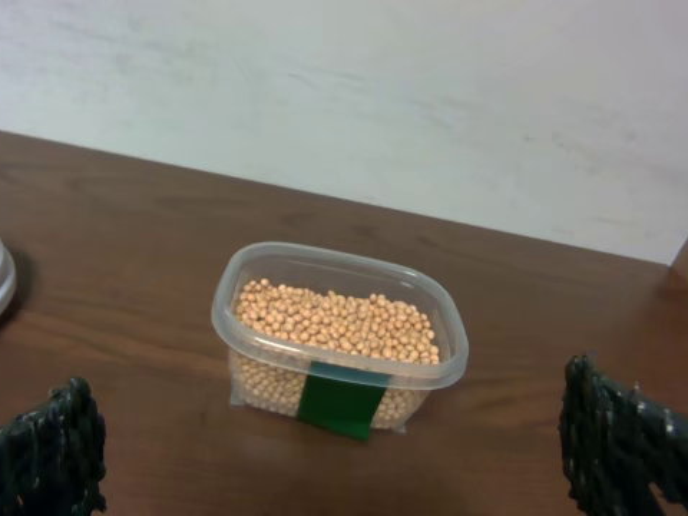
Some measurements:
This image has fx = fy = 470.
Operator: Compute the depth of the point at (528, 144) in camera coordinates.
(1) 200.7 centimetres
(2) 110.4 centimetres
(3) 60.7 centimetres
Robot: (3) 60.7 centimetres
Operator: Checking: how far is the point at (611, 92) from my camera right now?
(1) 57.8 centimetres
(2) 94.4 centimetres
Robot: (1) 57.8 centimetres
Operator: Checking: how far is the point at (611, 359) from the point at (528, 144)?
(1) 28.9 centimetres
(2) 54.8 centimetres
Robot: (1) 28.9 centimetres
Operator: By what amount is the point at (611, 359) deeper than the point at (202, 370)?
(1) 2.8 centimetres
(2) 28.1 centimetres
(3) 13.0 centimetres
(4) 6.0 centimetres
Robot: (3) 13.0 centimetres
Operator: Which is nearest the camera out of the point at (116, 397) and the point at (556, 22)?
(1) the point at (116, 397)
(2) the point at (556, 22)
Robot: (1) the point at (116, 397)
Operator: If I drew a straight line from the point at (611, 92) to the point at (556, 22), how long would it be?
(1) 11.4 centimetres
(2) 22.0 centimetres
Robot: (1) 11.4 centimetres
Operator: How far back from the lens is the point at (555, 106)?
(1) 117.6 centimetres
(2) 476.9 centimetres
(3) 58.4 centimetres
(4) 236.8 centimetres
Robot: (3) 58.4 centimetres
